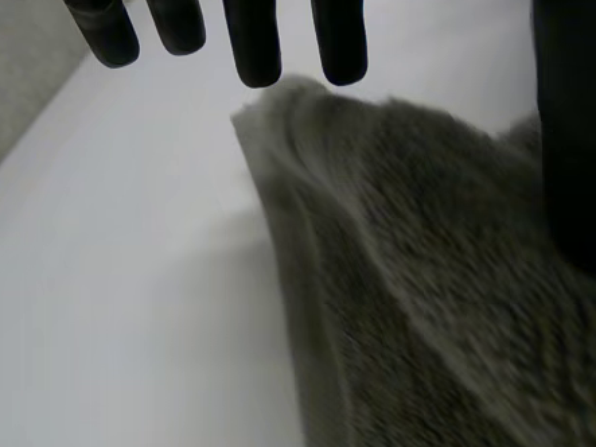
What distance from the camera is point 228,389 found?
0.181 metres

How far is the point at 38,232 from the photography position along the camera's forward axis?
388 millimetres

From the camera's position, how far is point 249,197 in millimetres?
245

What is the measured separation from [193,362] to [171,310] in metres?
0.035

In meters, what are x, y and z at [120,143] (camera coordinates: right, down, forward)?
(-0.132, -0.060, 0.404)

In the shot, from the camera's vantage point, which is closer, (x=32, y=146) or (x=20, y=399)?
(x=20, y=399)

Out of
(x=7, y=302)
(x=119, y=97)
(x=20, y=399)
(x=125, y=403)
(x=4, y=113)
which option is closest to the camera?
(x=125, y=403)

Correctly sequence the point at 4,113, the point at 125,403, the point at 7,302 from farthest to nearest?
the point at 4,113 → the point at 7,302 → the point at 125,403

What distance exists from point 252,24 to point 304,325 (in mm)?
95

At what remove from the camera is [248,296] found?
0.203m

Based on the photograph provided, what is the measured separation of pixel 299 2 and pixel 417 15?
14.1 centimetres

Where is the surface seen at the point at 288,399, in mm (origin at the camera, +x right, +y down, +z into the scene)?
(-3, 53, 163)

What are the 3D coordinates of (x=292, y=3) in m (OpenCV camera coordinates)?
(-0.004, -0.161, 0.380)

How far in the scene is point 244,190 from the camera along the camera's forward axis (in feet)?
0.823

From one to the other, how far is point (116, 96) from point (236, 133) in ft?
0.829

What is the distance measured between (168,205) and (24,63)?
19.46 inches

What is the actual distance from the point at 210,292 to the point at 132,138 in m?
0.215

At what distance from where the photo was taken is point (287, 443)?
15.4 cm

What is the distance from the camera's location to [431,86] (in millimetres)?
215

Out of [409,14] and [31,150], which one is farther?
[31,150]

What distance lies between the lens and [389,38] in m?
0.261

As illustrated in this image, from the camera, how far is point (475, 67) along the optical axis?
0.205 m

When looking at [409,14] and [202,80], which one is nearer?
[409,14]
